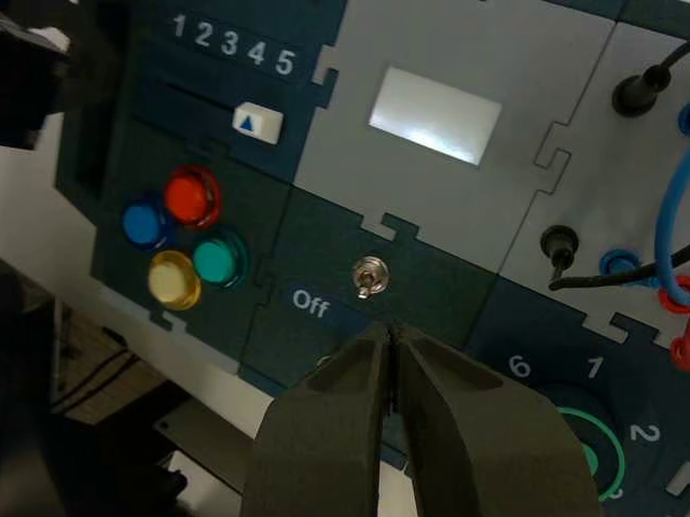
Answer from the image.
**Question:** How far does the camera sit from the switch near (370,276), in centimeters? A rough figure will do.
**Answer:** 21

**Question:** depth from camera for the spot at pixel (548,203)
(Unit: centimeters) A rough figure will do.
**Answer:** 17

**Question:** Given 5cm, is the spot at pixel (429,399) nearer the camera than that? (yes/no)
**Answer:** No

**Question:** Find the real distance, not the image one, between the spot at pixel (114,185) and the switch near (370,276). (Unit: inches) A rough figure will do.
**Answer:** 6

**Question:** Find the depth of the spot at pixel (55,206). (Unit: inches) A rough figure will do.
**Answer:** 16

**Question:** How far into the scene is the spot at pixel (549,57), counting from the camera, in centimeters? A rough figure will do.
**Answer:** 16

